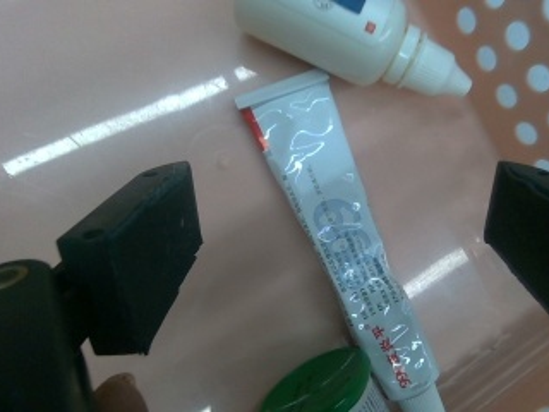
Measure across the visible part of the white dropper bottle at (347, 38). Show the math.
Physical size ≈ 7.3 cm
Opposite edges: (236, 23), (451, 52)
Apparent size = √((451 - 236)² + (52 - 23)²) = 217 px
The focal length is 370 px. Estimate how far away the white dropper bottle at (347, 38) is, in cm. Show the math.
Depth = focal length × physical size / apparent size = 370 × 7.3 / 217 = 12.4 cm
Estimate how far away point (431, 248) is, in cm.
14.6
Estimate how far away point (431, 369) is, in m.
0.125
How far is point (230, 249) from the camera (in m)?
0.133
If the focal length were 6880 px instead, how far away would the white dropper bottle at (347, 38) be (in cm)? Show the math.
Depth = focal length × physical size / apparent size = 6880 × 7.3 / 217 = 231.4 cm
